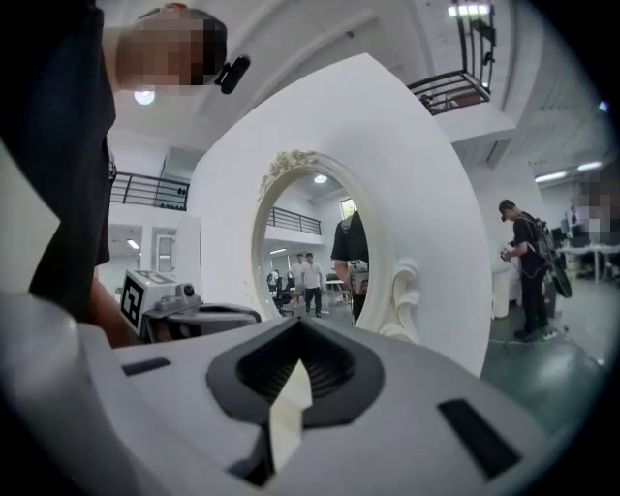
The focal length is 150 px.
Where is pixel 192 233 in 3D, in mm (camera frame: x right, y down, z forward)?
(-1295, -148, 1415)

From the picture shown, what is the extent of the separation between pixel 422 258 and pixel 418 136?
302 millimetres

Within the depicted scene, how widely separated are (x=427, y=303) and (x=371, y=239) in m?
0.177

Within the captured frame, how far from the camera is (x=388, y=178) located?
298mm

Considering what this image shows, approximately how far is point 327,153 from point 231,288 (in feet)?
2.769

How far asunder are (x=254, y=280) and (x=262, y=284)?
0.034 metres

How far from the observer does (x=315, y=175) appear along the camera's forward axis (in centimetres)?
43.5

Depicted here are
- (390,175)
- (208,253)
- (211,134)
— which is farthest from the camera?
(211,134)

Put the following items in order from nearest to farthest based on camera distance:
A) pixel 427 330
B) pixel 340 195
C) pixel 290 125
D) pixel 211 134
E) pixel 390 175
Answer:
1. pixel 427 330
2. pixel 390 175
3. pixel 340 195
4. pixel 290 125
5. pixel 211 134

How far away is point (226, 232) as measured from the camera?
895 mm

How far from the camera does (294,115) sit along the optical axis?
515 mm

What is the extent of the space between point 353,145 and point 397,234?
27.2 cm

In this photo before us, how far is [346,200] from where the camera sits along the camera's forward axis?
0.356 m

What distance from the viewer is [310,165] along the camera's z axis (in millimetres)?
411

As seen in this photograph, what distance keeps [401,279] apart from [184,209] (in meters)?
4.084

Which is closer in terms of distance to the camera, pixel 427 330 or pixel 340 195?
pixel 427 330

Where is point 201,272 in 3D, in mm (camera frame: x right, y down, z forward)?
(-1164, 283, 1403)

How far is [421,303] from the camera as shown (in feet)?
0.785

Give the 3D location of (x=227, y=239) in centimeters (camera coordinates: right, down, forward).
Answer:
(-51.1, -4.7, 87.6)

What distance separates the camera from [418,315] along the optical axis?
238 millimetres

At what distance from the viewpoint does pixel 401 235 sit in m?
0.278

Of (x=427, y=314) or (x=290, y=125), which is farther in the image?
(x=290, y=125)
